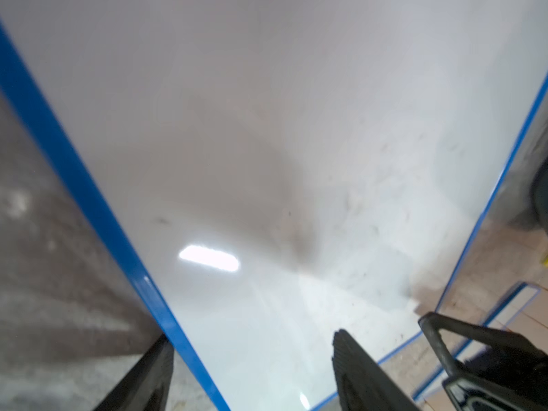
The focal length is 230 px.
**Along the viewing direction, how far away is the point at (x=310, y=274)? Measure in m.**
0.115 meters

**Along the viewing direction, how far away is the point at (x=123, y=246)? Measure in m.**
0.063 meters

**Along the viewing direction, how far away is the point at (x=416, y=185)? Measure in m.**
0.116 meters

